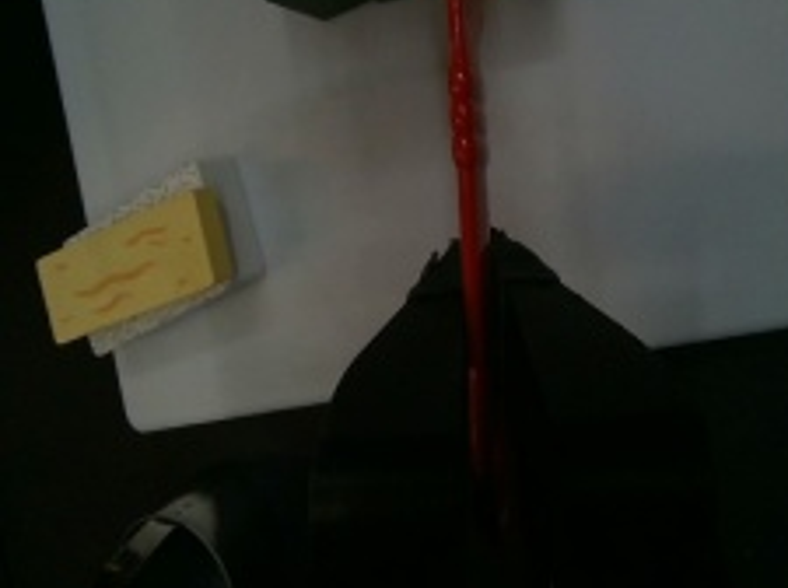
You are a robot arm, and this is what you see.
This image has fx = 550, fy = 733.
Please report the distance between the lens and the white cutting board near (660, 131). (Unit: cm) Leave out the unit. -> 16.4
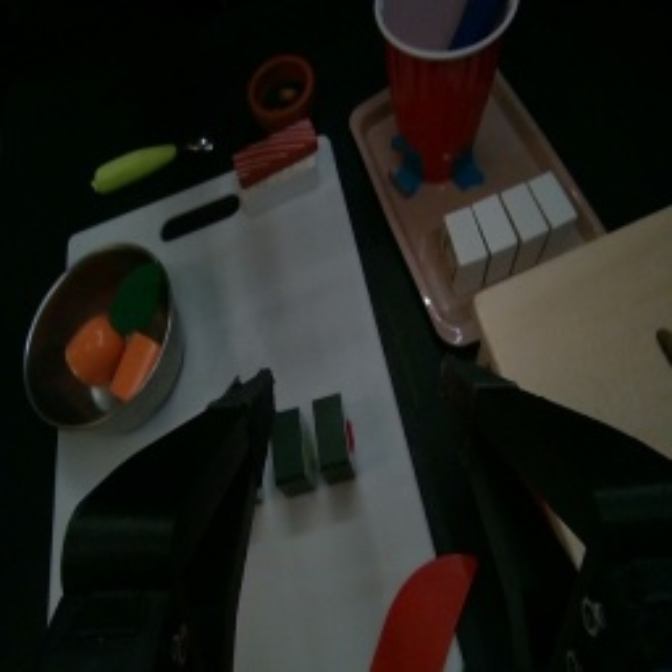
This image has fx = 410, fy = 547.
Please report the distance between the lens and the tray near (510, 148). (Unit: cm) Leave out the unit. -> 39.2
